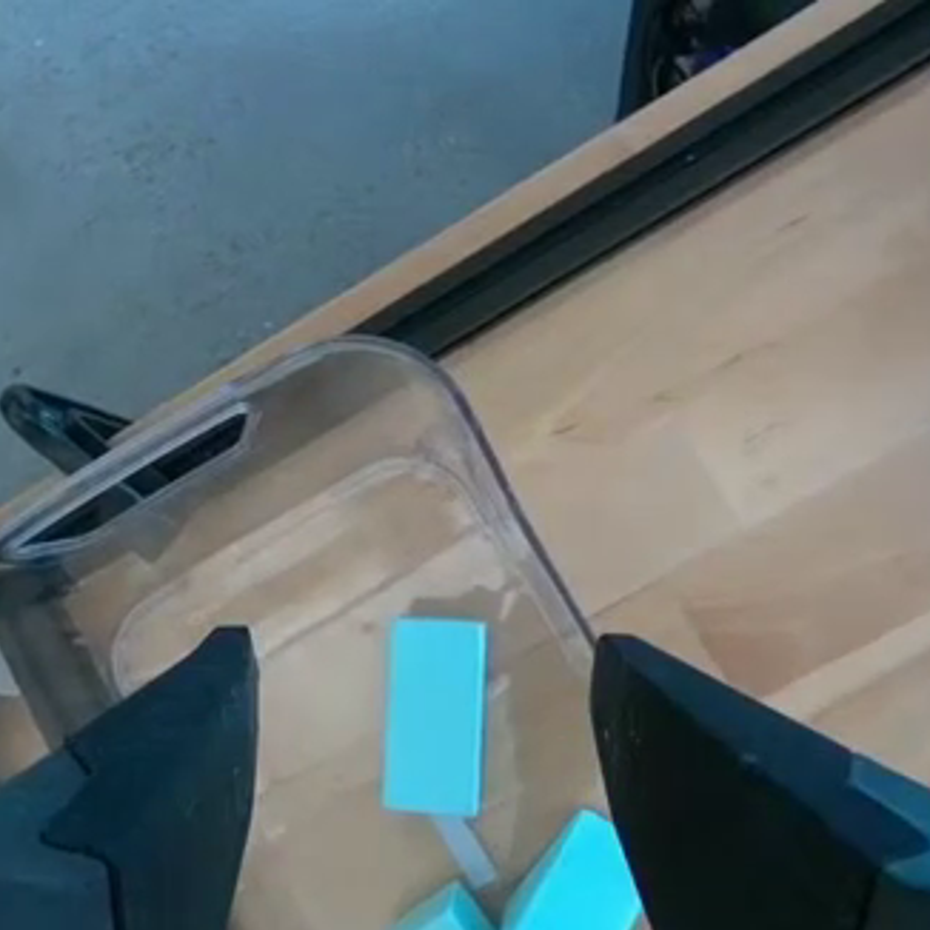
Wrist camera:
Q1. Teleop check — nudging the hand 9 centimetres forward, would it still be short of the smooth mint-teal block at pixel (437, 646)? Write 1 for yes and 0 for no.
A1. 1

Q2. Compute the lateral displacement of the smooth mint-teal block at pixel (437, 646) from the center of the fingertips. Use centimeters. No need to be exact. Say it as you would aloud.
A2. right: two centimetres

